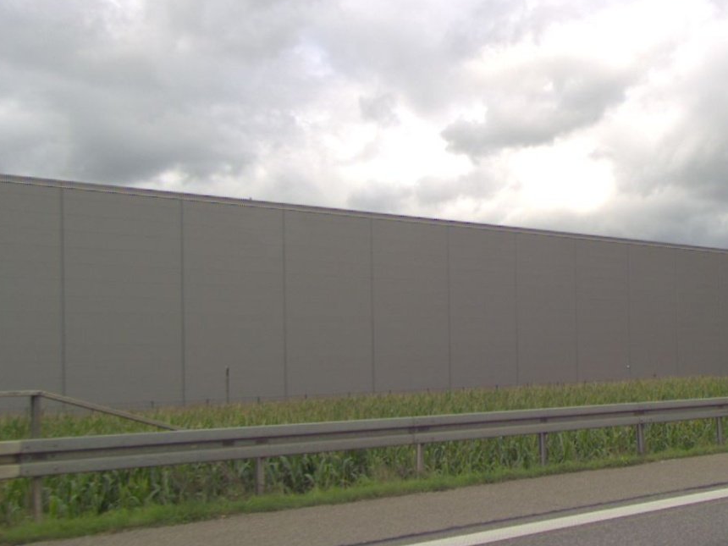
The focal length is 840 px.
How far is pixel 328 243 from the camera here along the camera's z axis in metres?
66.1

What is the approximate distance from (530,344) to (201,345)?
29.7 metres

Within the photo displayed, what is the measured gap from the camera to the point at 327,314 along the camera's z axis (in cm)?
6562

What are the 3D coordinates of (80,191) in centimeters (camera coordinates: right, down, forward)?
(-1760, -483, 5804)

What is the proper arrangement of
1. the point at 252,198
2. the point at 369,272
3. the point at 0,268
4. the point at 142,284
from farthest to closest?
the point at 369,272 → the point at 252,198 → the point at 142,284 → the point at 0,268

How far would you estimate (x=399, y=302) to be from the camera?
6861 centimetres

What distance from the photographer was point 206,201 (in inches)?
2438

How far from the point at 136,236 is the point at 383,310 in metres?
19.2

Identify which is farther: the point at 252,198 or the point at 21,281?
the point at 252,198

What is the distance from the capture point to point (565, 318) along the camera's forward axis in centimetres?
7709

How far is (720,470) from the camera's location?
9.41 m

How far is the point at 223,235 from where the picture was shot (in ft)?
205

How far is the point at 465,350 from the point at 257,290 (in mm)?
18813

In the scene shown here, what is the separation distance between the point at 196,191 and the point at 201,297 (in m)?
6.98

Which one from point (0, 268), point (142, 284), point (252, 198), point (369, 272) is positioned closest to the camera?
point (0, 268)

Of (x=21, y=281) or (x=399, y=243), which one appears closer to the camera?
(x=21, y=281)

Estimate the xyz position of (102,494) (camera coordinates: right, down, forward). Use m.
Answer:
(-4.08, 3.41, 14.06)

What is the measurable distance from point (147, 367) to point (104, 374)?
2.67 m

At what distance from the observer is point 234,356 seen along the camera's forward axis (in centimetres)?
6194

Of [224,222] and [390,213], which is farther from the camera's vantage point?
[390,213]

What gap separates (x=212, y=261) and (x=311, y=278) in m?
7.47

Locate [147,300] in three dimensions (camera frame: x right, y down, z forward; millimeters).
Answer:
(-14053, 1928, 59451)

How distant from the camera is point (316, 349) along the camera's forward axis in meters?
64.9
